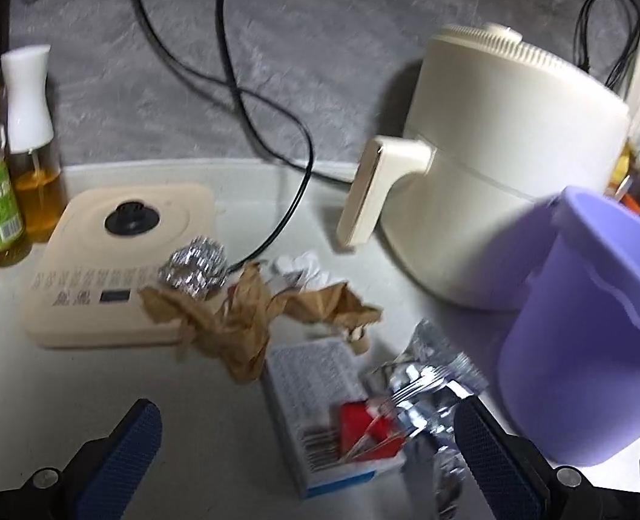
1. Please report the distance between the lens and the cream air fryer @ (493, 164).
Measured from the camera, the cream air fryer @ (493, 164) is 27.4 cm away.
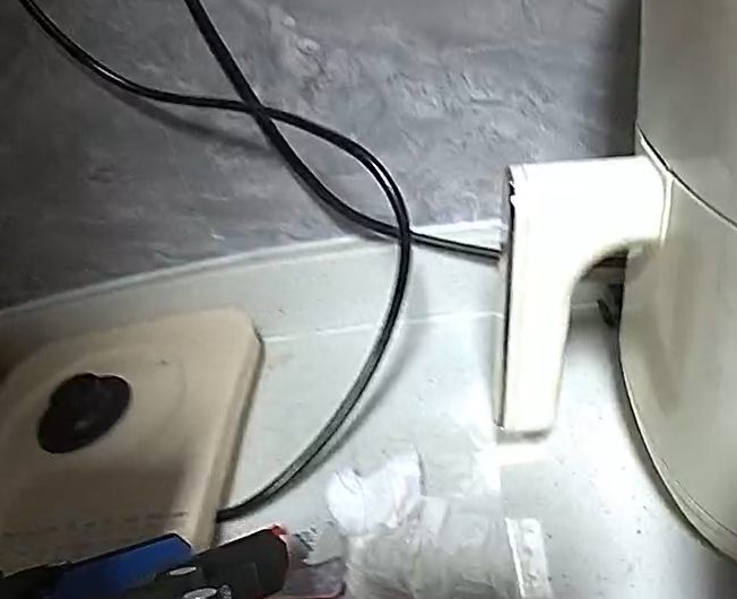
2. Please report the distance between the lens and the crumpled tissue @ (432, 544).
Measured from the camera, the crumpled tissue @ (432, 544) is 26.2 cm away.
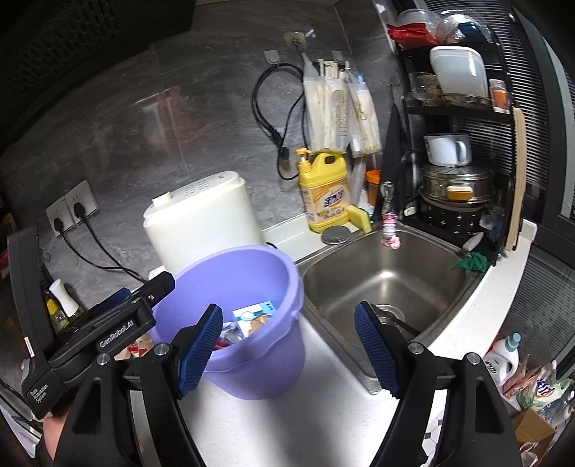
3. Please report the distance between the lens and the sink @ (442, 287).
Measured from the camera, the sink @ (442, 287) is 46.0 cm away.
